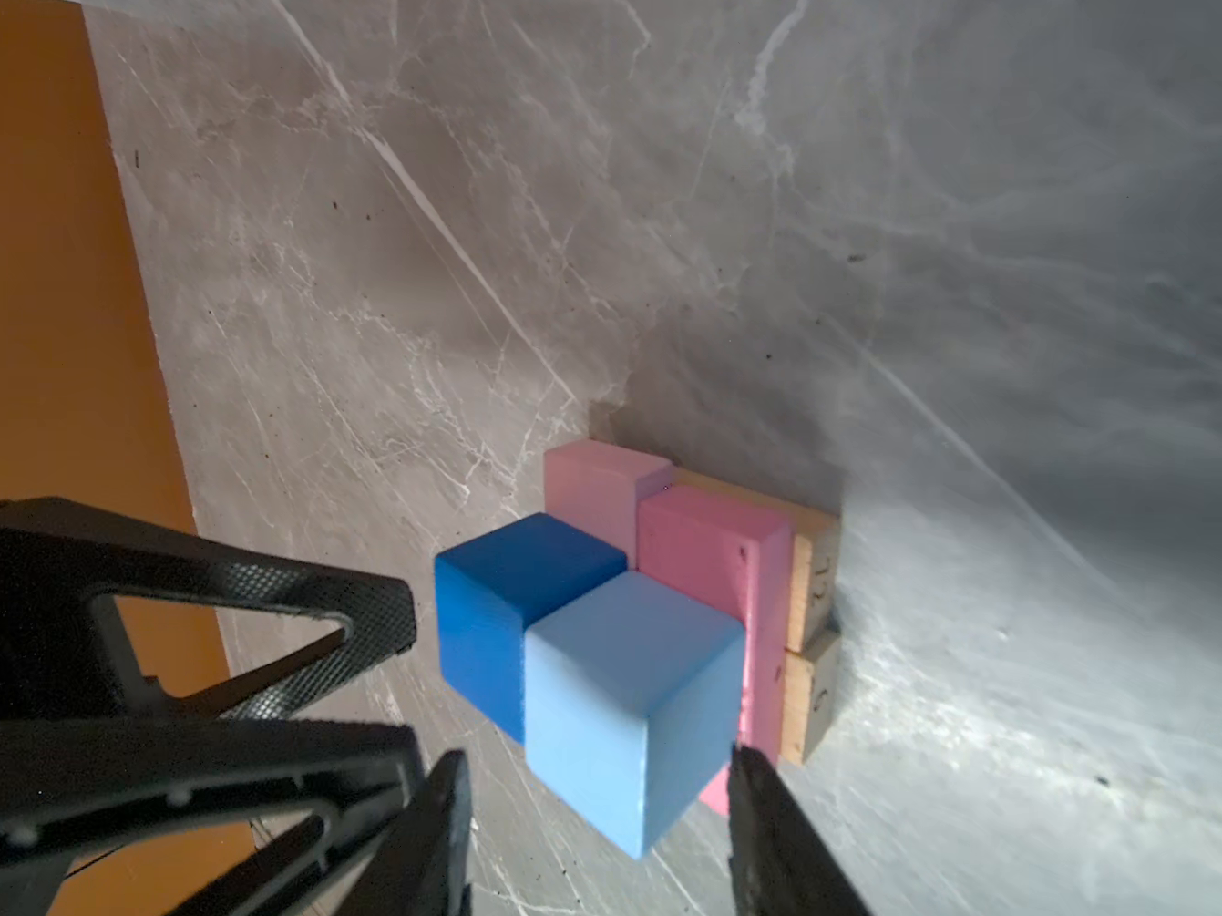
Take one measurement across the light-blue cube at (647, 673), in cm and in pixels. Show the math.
Actual size ≈ 4.3 cm
Edge pixels: (548, 785), (707, 606)
Apparent size = sqrt((707 - 548)^2 + (785 - 606)^2) = 239 px
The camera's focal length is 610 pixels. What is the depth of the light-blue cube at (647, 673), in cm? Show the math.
Distance from the camera = focal length * actual size / apparent size = 610 * 4.3 / 239 = 11.0 cm
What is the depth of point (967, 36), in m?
0.100
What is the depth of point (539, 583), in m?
0.122
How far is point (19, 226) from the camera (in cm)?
46.8
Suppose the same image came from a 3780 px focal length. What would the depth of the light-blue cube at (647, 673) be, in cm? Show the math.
Distance from the camera = focal length * actual size / apparent size = 3780 * 4.3 / 239 = 68.0 cm
